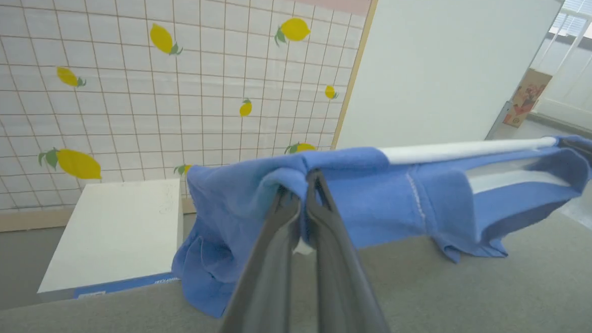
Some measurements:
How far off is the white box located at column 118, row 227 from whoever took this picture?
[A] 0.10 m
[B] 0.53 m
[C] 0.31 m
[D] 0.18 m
B
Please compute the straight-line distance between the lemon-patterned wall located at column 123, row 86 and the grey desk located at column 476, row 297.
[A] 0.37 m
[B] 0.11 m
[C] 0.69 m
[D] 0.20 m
C
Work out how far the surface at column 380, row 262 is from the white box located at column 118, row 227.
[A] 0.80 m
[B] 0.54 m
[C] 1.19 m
B
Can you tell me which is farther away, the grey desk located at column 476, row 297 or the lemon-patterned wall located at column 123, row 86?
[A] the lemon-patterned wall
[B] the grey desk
A
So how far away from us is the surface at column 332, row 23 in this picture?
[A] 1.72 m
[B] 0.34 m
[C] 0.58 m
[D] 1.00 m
C
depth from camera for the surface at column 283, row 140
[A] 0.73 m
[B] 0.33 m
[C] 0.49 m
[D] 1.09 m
A
